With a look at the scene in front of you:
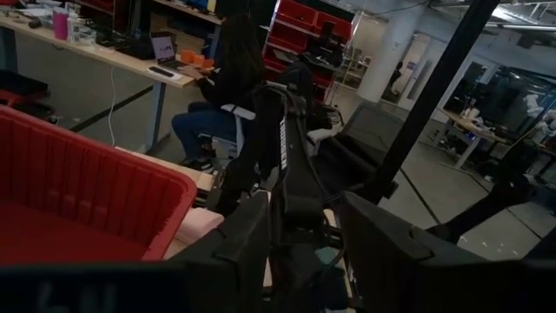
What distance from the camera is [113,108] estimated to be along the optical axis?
2663 millimetres

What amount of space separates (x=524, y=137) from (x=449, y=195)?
233.2cm

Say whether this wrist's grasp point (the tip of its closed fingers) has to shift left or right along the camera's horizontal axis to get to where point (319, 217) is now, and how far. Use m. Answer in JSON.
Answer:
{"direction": "right", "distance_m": 0.047}

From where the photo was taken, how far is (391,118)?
2.210 m

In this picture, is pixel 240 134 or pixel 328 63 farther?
pixel 328 63

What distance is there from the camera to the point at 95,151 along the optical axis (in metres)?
0.521

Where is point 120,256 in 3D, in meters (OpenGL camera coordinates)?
(-0.324, -0.197, -0.567)

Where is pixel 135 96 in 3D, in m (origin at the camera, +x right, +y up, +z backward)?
(-1.581, 0.692, -3.070)

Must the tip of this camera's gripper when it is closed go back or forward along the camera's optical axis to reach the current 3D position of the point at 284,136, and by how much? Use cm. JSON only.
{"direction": "forward", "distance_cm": 35.4}

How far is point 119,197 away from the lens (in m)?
0.559

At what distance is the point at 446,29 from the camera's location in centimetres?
507.0

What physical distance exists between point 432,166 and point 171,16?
4.864 meters

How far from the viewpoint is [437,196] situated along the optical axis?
383.2cm

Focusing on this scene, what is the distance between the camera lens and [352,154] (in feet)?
7.222

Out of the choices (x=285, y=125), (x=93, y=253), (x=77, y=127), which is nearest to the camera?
(x=285, y=125)

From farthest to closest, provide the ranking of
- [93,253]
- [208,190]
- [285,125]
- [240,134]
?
1. [240,134]
2. [208,190]
3. [93,253]
4. [285,125]

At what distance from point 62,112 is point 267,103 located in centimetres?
255.0

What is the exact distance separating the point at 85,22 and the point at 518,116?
256.95 inches

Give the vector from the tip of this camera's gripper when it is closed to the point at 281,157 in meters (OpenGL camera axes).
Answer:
(-0.007, 0.021, -0.340)

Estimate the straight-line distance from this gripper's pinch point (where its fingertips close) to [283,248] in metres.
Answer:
0.289

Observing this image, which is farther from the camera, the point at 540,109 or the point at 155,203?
the point at 540,109

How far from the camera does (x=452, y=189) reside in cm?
425.5

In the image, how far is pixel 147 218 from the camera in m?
0.574

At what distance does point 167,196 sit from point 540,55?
6.713 metres

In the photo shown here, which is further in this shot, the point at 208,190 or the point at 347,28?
the point at 347,28

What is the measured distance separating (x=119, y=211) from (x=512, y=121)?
654.7 cm

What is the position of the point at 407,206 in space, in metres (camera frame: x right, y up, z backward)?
(1.500, -0.555, -3.285)
